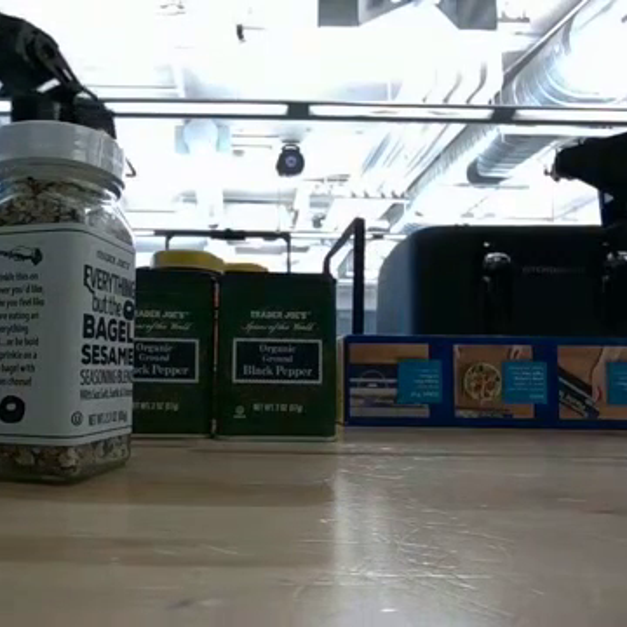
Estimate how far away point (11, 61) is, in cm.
63.8
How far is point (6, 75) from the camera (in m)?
0.661
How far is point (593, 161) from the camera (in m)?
0.380
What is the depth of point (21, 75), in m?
0.656
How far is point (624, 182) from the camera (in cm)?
37.8
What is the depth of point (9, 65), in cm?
64.4
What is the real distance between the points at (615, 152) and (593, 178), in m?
0.020
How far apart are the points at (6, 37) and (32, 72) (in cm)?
4.2
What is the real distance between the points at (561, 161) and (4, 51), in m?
0.564
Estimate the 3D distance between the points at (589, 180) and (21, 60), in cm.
57.1
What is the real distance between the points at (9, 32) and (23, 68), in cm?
3.8
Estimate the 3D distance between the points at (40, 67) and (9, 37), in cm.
4.2
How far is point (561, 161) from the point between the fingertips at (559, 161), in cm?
0.4
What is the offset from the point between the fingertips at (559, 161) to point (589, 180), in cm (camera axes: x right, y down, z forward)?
2.1, 1.3, 0.1
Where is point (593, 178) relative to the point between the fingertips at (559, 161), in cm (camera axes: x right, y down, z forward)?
2.2, 1.2, -0.2
